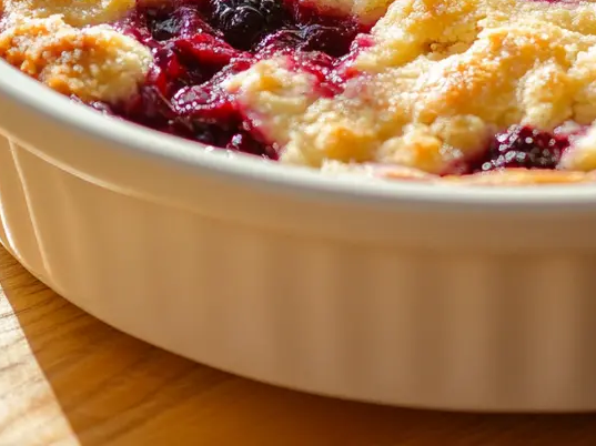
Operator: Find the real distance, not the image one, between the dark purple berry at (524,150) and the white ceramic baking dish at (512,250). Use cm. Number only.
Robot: 4.3
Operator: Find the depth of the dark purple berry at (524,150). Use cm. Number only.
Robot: 46.7
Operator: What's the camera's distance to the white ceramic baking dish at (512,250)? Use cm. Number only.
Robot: 42.8
